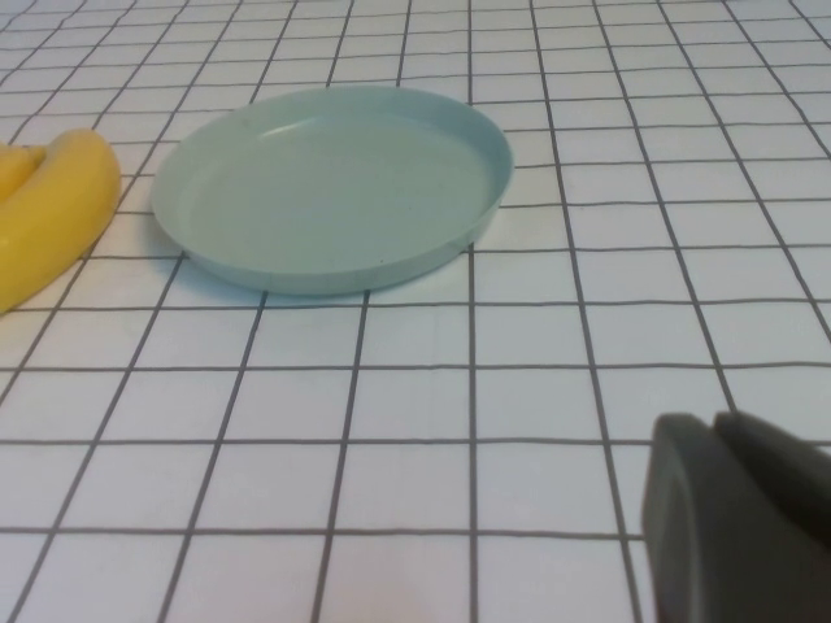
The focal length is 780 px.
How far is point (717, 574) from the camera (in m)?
0.07
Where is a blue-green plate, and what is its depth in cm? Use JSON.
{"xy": [347, 188], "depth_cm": 42.5}
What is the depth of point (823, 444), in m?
0.28
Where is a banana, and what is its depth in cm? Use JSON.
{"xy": [61, 208], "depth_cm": 37.4}
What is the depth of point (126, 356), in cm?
33.7
